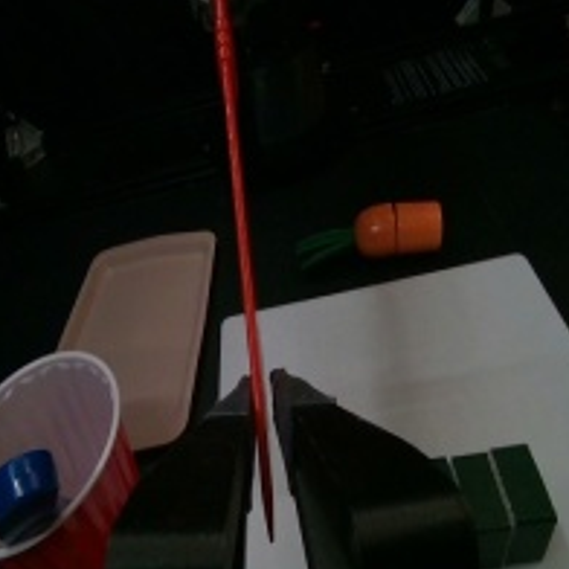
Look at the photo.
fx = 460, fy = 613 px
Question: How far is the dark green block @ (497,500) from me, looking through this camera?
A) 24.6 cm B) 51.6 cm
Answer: A

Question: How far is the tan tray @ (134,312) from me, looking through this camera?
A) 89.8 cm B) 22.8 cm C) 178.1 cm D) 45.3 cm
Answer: D

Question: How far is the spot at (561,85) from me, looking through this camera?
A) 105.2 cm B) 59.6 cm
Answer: B

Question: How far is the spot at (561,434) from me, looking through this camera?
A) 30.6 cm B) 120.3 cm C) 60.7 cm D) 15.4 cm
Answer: A

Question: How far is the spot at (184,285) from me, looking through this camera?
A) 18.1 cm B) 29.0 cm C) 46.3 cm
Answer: C

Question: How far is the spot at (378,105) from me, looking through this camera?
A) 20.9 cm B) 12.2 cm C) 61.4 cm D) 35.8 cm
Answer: C

